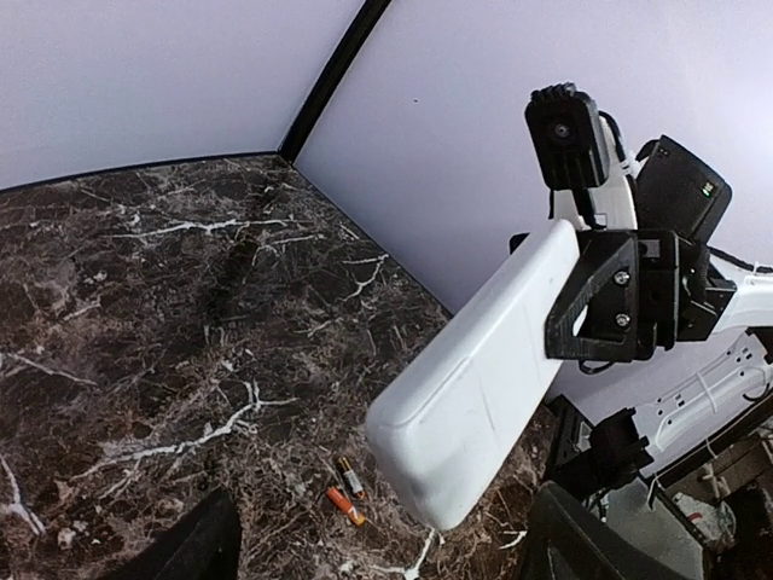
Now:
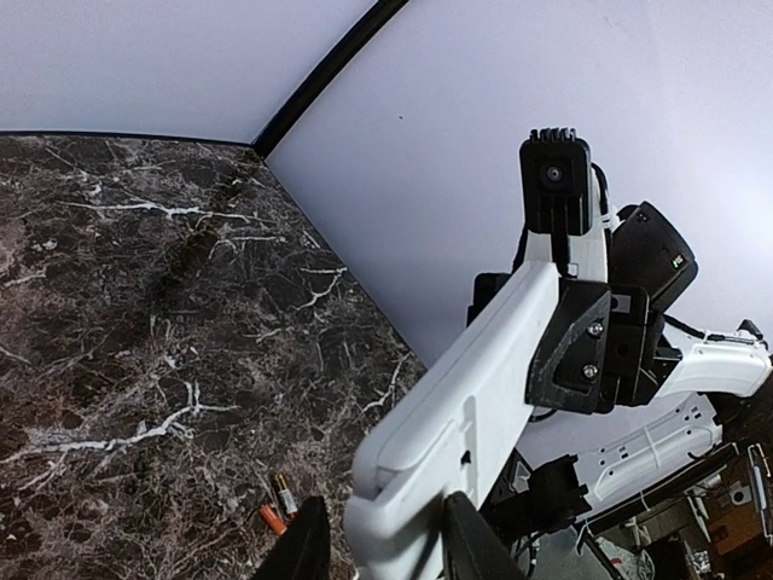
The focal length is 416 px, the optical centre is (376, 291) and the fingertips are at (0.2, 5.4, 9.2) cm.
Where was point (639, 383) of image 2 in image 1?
[683, 324]
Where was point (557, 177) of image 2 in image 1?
[565, 133]
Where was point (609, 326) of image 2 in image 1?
[640, 273]
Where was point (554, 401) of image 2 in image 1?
[580, 353]
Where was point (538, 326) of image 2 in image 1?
[550, 283]
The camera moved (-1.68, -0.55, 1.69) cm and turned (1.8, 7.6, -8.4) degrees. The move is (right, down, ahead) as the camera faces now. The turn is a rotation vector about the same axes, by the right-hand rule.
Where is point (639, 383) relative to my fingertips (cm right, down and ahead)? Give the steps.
Match in image 1: (683, 324)
Lens distortion: too large to triangulate
Depth ≈ 27.1 cm
Right of the camera ≈ 20.3 cm
Down from the camera ≈ 7.1 cm
From the fingertips = (right, down, depth) − fingertips = (20.3, 7.1, 27.1) − (0.2, 5.4, 9.2) = (20.1, 1.7, 17.9) cm
Would closing now pinch that exact spot? no
